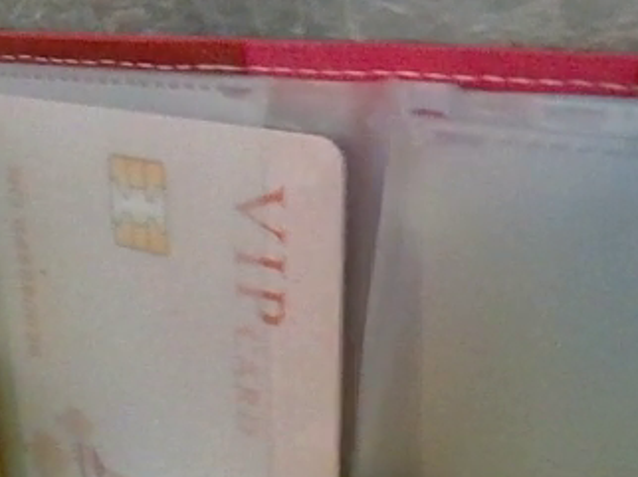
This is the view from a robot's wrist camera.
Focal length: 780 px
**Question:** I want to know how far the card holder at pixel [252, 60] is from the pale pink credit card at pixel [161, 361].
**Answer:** ~4.0 centimetres

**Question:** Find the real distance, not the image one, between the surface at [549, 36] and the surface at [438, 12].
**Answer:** ~1.2 centimetres

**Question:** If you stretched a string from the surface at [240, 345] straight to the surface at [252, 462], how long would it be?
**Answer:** ~1.6 centimetres

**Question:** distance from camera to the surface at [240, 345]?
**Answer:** ~9.3 centimetres

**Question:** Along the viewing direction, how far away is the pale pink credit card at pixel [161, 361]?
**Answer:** ~10.0 centimetres

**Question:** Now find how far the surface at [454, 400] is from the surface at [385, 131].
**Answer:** ~3.1 centimetres

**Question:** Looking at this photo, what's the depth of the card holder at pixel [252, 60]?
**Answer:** ~8.7 centimetres

